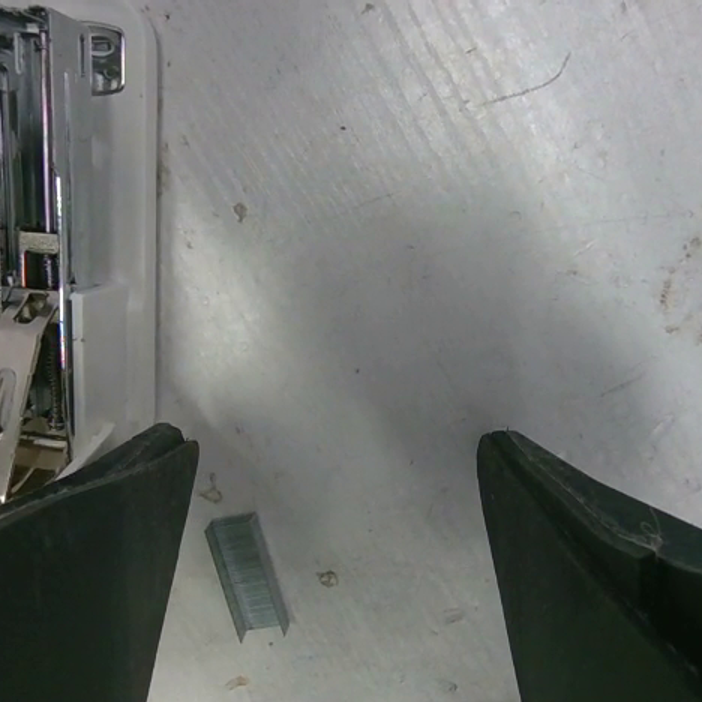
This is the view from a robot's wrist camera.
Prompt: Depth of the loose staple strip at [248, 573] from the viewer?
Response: 17.1 cm

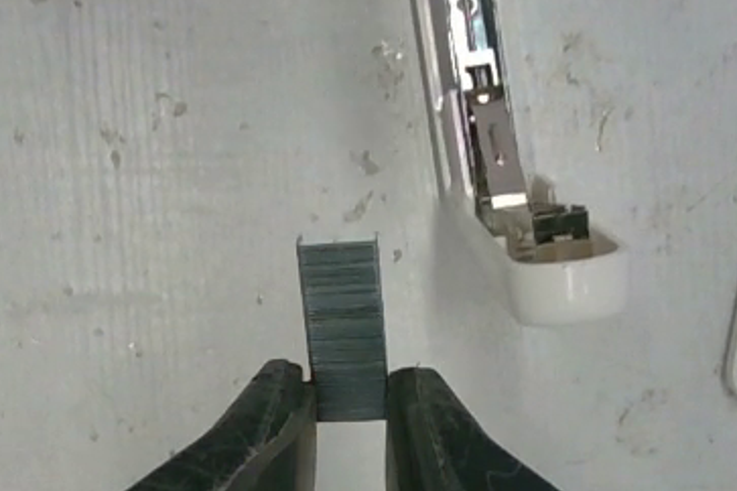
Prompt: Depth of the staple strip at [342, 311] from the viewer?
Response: 14.0 cm

